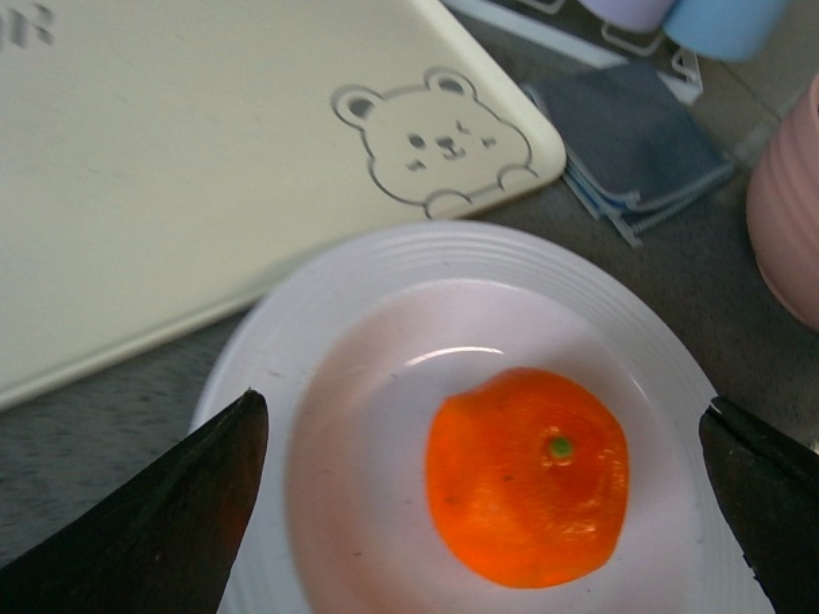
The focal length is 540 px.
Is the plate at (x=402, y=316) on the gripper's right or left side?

Left.

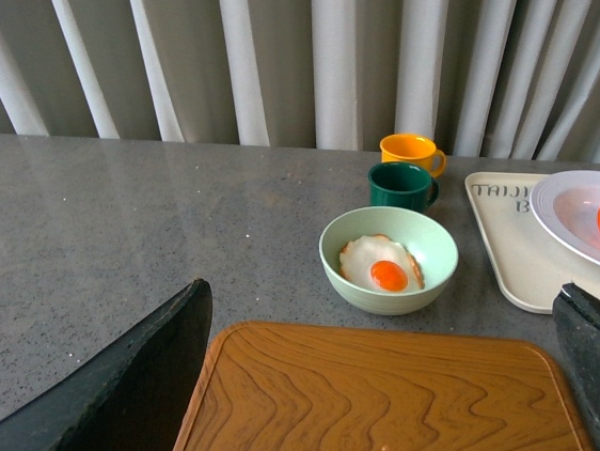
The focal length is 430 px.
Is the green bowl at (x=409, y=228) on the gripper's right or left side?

Right.

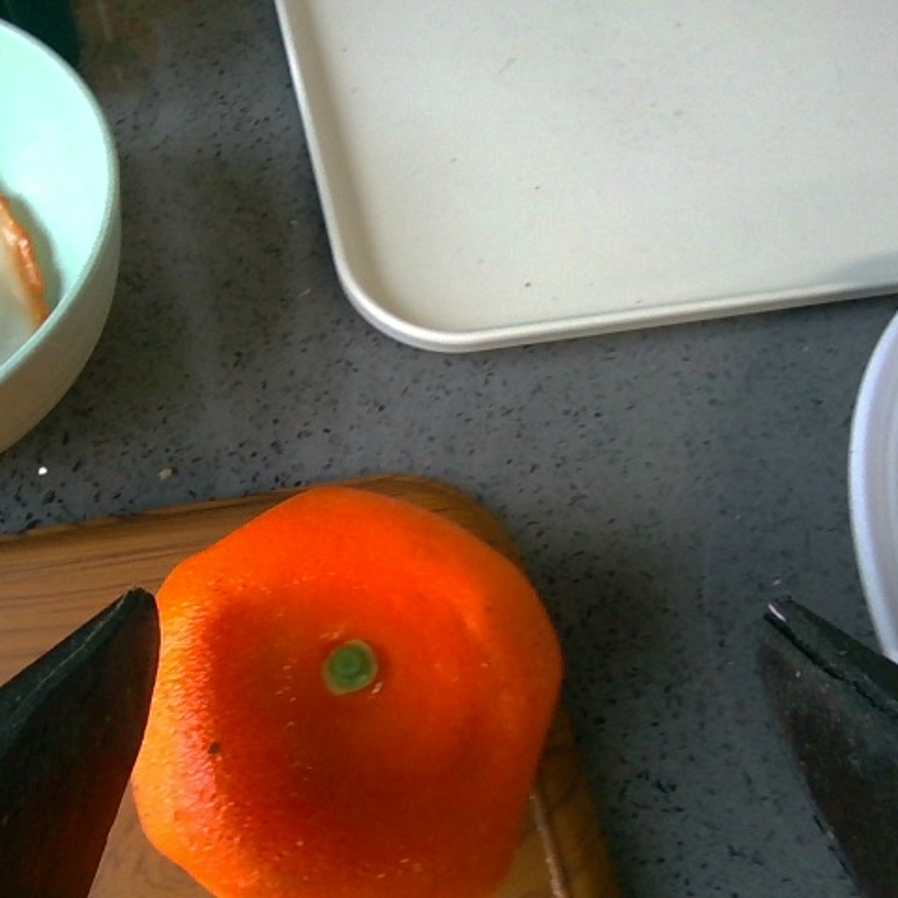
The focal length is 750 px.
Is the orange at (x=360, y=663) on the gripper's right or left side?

Left.

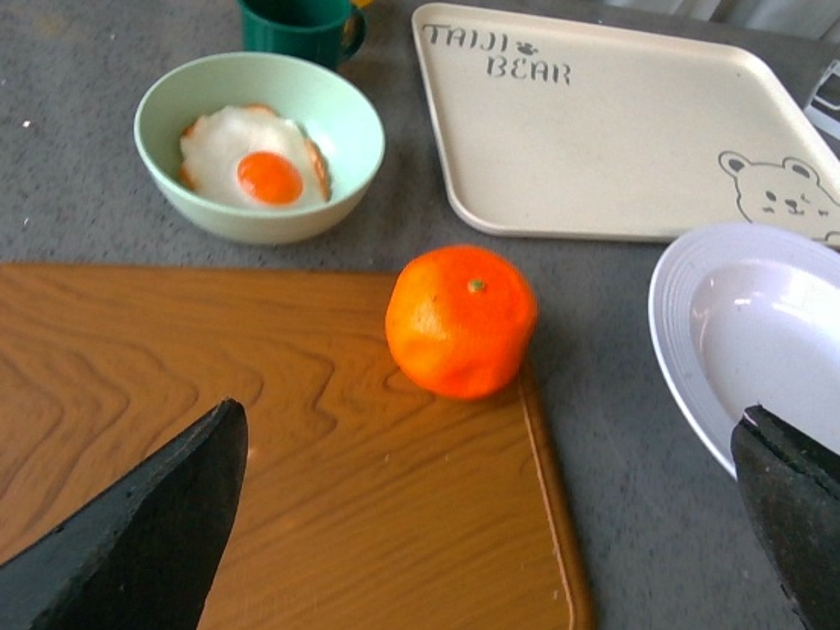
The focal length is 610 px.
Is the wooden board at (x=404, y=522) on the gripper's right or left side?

Left.

